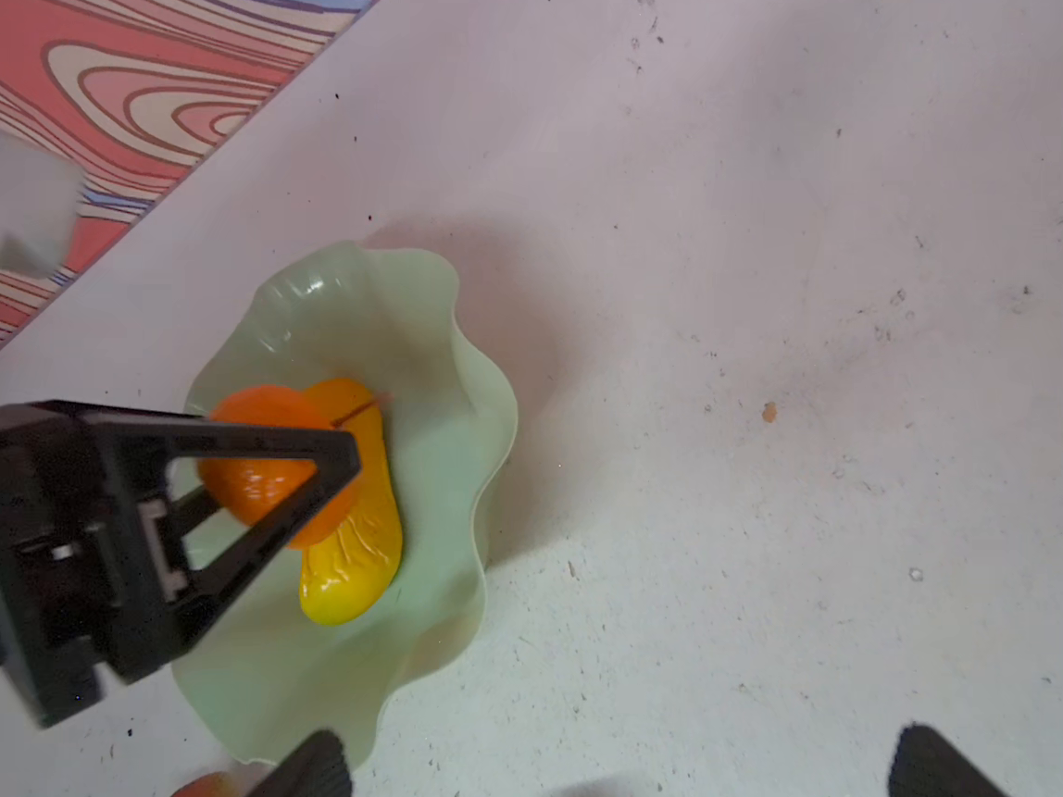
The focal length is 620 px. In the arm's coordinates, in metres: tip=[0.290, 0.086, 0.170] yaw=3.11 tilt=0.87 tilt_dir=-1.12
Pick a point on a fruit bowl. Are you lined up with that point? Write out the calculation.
Fruit bowl: pixel (353, 311)
Going straight down, the gripper lands at: (819, 659)
Offset right in the image ≈ -0.228 m
Offset up in the image ≈ 0.165 m
Image right, in the arm's axes = (cos(yaw), sin(yaw)) = (cos(3.11), sin(3.11)) = (-1.000, 0.032)
Image up, in the arm's axes = (-sin(yaw), cos(yaw)) = (-0.032, -1.000)
Move = offset right × image right + offset up × image up = -0.228 × (-1.000, 0.032) + 0.165 × (-0.032, -1.000) = (0.223, -0.172) m
Goal = tip + move = (0.290, 0.086) + (0.223, -0.172) = (0.513, -0.086) m
Distance to move = √(0.223² + (-0.172)²) = 0.282 m
Lined up (within 0.02 m)? 0.282 ≥ 0.02, so no
